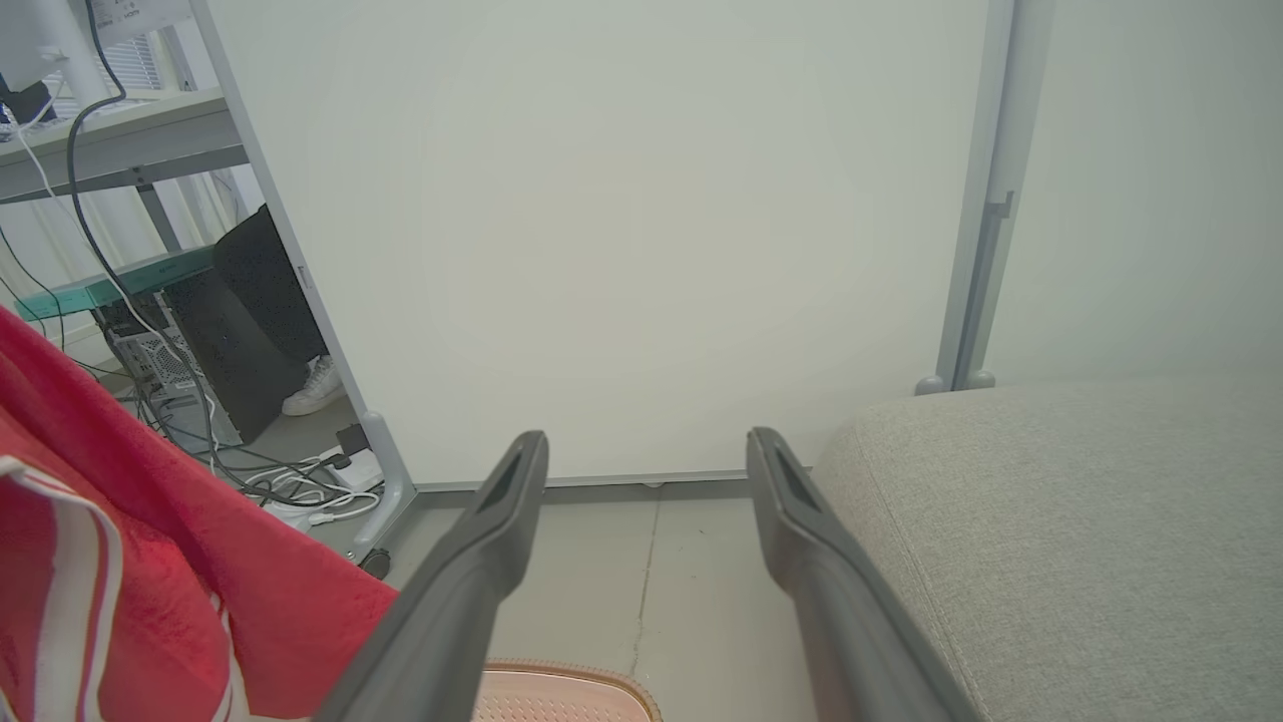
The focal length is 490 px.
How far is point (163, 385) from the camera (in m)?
1.26
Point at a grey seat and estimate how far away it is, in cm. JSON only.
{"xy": [1062, 509], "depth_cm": 32.3}
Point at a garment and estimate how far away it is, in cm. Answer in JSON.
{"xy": [252, 262], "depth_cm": 133.2}
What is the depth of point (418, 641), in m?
0.06
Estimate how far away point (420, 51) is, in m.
0.61
